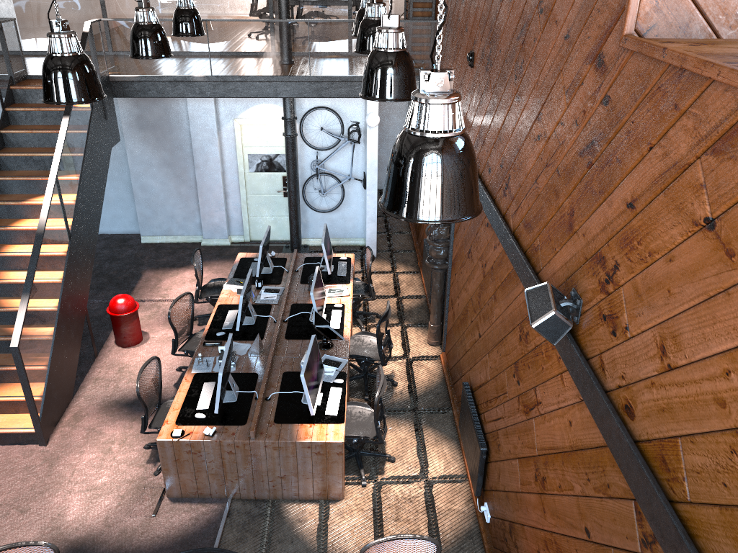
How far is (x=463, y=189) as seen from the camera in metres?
2.56

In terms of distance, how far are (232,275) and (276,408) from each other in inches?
121

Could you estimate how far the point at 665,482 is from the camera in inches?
101

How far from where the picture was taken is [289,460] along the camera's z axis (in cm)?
604

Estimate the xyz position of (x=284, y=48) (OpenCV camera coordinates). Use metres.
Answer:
(-1.17, -3.15, 8.82)

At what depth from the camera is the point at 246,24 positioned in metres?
8.66

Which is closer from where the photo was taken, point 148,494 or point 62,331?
point 148,494

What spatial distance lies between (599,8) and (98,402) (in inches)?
267

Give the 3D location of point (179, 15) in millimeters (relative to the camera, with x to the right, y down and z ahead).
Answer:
(-2426, -3350, 8195)

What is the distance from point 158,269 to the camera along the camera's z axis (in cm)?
1069

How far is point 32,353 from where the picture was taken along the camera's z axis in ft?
21.9

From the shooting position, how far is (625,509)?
9.69ft

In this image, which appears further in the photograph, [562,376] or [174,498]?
[174,498]

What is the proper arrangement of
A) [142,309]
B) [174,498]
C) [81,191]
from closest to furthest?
[174,498], [81,191], [142,309]

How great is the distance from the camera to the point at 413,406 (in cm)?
757

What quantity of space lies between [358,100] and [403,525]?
6.93 meters

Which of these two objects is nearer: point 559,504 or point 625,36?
point 625,36

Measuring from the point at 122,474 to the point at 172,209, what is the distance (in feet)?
19.5

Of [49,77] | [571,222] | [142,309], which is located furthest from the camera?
[142,309]

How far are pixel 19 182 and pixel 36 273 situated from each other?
6.04ft

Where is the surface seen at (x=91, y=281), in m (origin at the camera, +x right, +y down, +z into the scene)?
(-4.47, 0.08, 10.30)

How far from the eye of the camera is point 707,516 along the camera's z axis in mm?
2277

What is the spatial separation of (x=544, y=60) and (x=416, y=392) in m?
4.67
